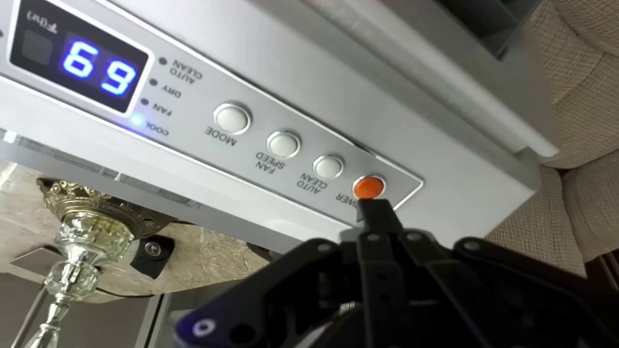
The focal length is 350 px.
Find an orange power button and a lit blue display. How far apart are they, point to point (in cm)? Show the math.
Orange power button: at (368, 186), depth: about 18.8 cm
Lit blue display: at (92, 66), depth: about 13.5 cm
Offset across the image: about 12.3 cm
Depth offset = 18.8 - 13.5 = 5.3 cm
Straight-line distance = sqrt(offset across the image^2 + depth offset^2) = sqrt(12.3^2 + 5.3^2) = 13.4 cm
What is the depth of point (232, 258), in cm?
85.6
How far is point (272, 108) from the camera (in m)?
0.154
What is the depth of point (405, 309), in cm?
8.4
